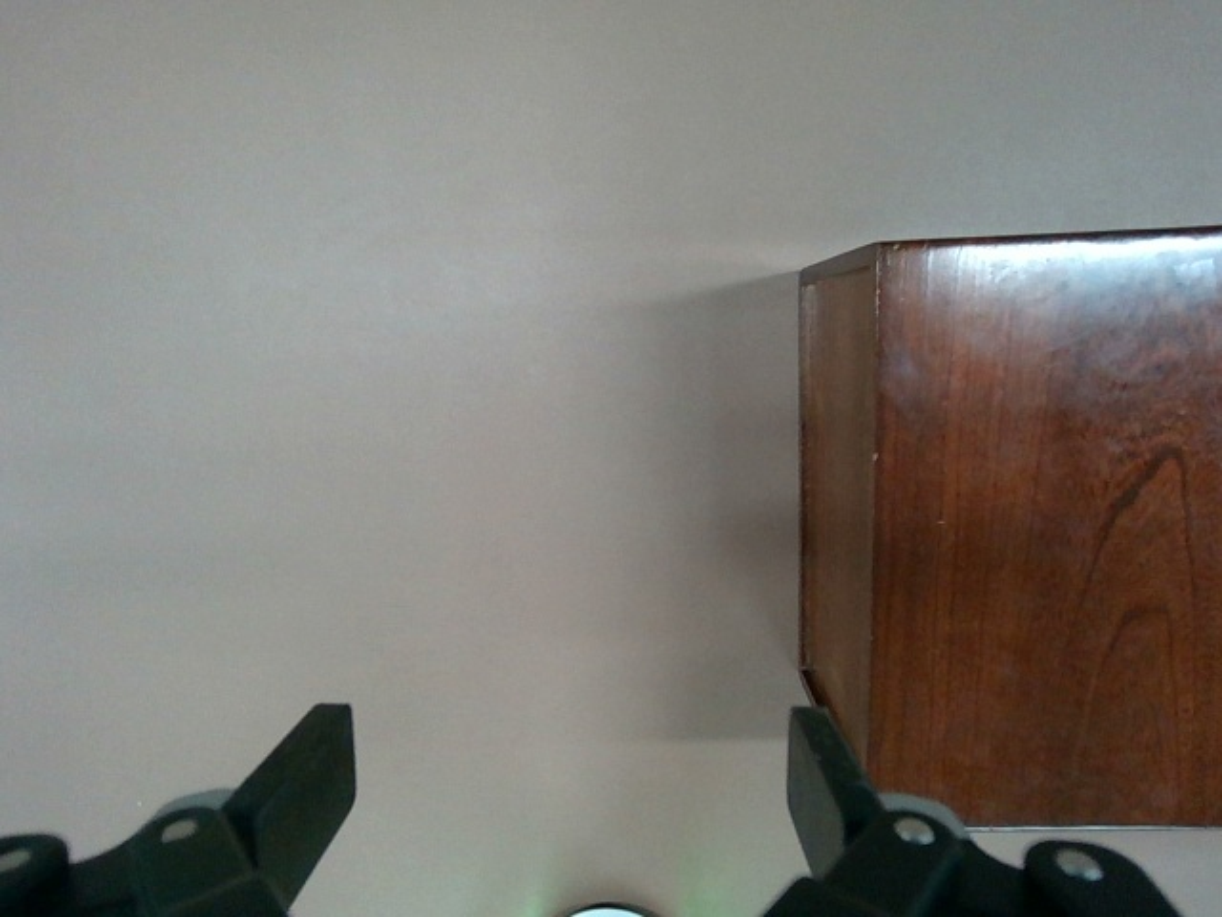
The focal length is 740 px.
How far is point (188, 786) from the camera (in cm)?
70.5
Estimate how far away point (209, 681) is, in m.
0.683
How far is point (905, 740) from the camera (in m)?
0.434
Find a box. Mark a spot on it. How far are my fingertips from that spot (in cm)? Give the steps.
Where the fingertips would meet: at (570, 746), depth: about 16.4 cm
Box: at (1041, 535), depth: about 40.5 cm
Forward = object depth - fingertip depth = 40.5 - 16.4 = 24.1 cm
Right of the fingertips: about 24.4 cm
Down from the fingertips: about -2.4 cm
Total distance = sqrt(forward^2 + right^2 + down^2) = sqrt(24.1^2 + 24.4^2 + (-2.4)^2) = 34.4 cm
